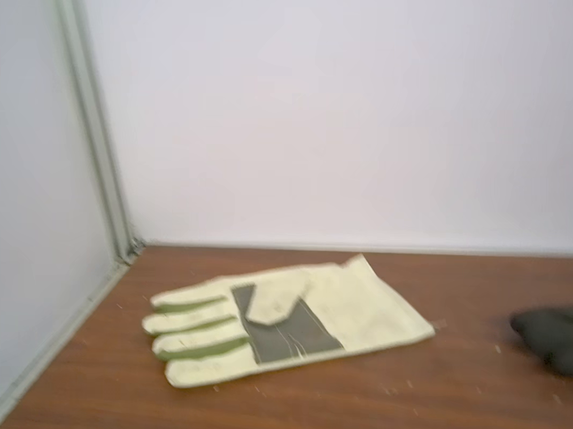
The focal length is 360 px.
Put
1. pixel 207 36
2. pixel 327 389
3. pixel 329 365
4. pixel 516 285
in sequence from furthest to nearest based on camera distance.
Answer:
pixel 207 36 > pixel 516 285 > pixel 329 365 > pixel 327 389

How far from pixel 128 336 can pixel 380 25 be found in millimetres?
426

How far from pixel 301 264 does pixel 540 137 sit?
11.87 inches

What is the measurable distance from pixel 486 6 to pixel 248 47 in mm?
254

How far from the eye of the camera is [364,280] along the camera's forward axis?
1.404 feet

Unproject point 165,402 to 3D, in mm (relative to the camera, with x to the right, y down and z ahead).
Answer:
(-98, 143, 264)

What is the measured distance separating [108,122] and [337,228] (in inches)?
14.27

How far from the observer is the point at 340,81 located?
484 mm

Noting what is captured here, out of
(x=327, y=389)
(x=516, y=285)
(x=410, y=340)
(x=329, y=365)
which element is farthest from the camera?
(x=516, y=285)

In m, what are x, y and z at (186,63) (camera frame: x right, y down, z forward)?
(-0.134, -0.182, 0.485)

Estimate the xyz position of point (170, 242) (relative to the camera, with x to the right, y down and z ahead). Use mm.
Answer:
(-189, 44, 561)

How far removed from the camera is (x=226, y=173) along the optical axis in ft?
1.724

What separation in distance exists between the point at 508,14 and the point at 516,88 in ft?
0.235

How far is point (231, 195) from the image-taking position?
534 millimetres

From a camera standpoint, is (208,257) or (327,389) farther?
(208,257)

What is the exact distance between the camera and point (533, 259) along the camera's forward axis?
487 mm

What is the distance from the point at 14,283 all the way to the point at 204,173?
0.924ft

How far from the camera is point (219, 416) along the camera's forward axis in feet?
0.843

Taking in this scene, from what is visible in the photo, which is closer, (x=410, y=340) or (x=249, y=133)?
(x=410, y=340)

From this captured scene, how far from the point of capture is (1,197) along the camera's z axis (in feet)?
1.082

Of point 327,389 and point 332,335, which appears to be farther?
point 332,335

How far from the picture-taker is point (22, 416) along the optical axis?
0.802 feet

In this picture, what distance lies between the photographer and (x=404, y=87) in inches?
18.95
